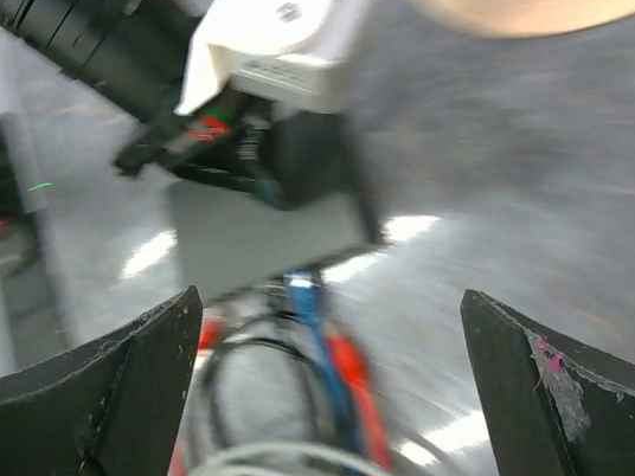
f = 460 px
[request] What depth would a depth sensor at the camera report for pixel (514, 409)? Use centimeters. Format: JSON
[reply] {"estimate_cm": 10.5}
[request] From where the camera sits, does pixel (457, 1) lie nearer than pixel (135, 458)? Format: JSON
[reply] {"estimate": false}
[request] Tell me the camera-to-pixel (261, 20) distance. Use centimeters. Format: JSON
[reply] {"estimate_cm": 13.9}
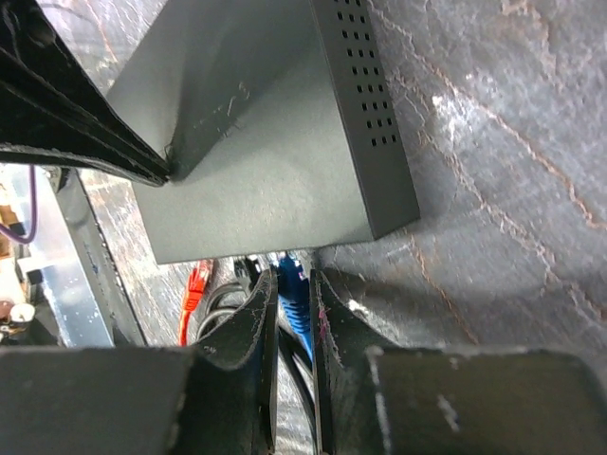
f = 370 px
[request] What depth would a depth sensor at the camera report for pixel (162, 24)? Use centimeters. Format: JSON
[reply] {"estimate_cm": 14.2}
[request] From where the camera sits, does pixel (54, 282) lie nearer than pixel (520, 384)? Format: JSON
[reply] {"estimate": false}
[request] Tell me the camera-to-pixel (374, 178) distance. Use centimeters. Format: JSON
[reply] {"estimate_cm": 10.0}
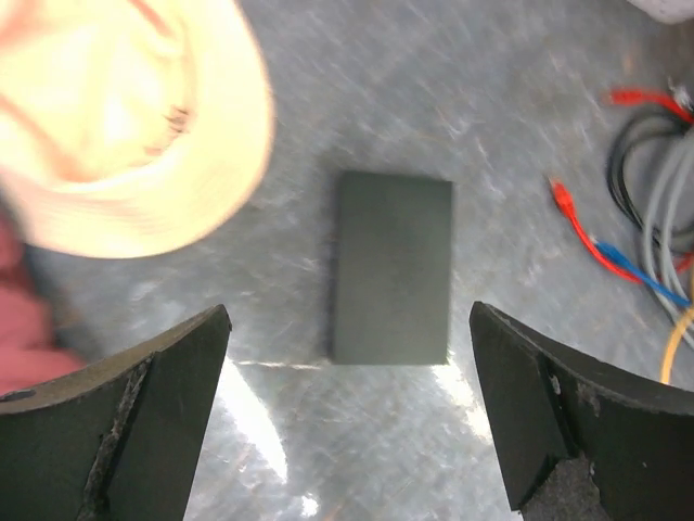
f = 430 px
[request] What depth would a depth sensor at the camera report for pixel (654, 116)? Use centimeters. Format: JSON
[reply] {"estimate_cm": 44.3}
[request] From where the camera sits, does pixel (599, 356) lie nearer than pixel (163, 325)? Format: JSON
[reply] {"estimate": false}
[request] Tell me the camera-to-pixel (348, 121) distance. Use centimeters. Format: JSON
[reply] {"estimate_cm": 37.9}
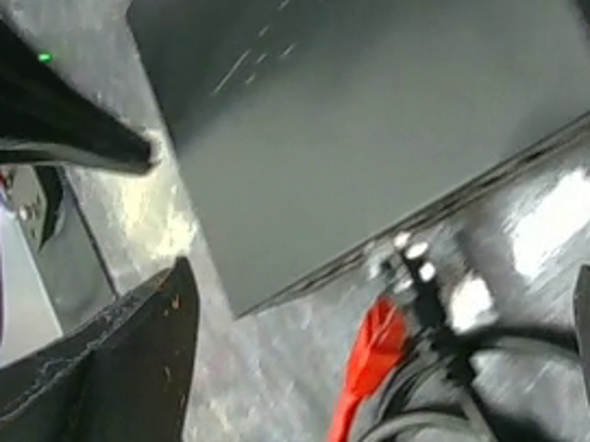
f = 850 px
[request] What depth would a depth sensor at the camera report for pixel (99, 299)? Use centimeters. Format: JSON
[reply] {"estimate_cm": 46.9}
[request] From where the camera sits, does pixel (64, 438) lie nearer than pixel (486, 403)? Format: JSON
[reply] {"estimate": true}
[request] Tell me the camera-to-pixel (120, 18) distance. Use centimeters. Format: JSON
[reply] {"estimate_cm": 34.4}
